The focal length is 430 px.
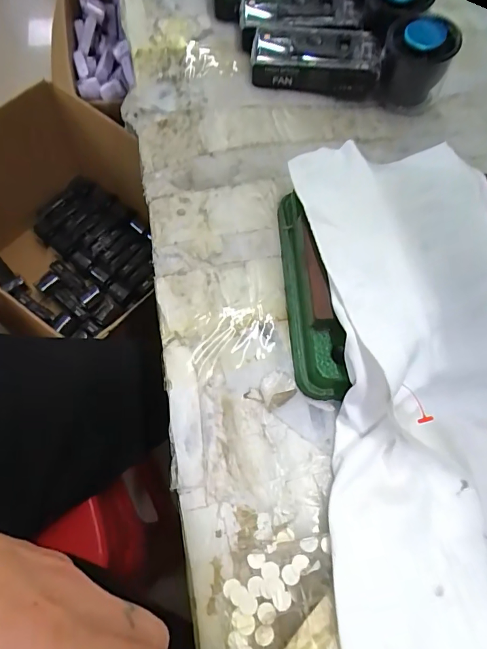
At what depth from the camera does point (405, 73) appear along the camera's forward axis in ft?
1.090

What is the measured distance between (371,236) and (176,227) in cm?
13.8

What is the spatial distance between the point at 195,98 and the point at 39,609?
1.117 feet

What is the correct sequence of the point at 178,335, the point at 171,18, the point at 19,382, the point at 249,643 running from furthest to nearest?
the point at 19,382, the point at 171,18, the point at 178,335, the point at 249,643

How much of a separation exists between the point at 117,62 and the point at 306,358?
1.120 m

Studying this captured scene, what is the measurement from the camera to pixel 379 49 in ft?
1.096

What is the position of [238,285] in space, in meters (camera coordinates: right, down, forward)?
(-0.004, -0.027, 0.294)

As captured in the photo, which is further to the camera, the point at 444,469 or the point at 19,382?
the point at 19,382

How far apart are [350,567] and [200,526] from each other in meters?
0.082

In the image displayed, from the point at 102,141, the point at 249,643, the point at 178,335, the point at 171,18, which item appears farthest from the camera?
the point at 102,141

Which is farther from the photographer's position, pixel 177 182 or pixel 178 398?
pixel 177 182

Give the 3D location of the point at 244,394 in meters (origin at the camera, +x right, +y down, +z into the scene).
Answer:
(0.000, 0.044, 0.265)

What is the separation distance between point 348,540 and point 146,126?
32.7cm

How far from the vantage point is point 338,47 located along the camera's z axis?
1.080ft

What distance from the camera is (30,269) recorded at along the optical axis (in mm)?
1091

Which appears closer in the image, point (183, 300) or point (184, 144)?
point (183, 300)

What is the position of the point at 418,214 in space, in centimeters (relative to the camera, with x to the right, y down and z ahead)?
(10.8, -6.8, 26.4)

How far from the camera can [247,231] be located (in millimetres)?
311

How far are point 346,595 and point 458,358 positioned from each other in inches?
5.50

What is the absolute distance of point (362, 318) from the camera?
0.782 ft

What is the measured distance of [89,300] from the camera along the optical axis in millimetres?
1045

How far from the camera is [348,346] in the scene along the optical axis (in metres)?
0.238

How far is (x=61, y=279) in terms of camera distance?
3.550 feet
